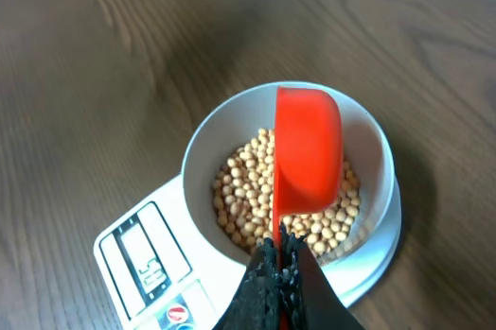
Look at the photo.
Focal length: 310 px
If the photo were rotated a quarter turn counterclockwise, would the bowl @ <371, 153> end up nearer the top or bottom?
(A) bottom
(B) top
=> (B) top
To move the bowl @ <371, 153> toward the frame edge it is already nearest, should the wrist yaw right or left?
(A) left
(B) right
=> (A) left
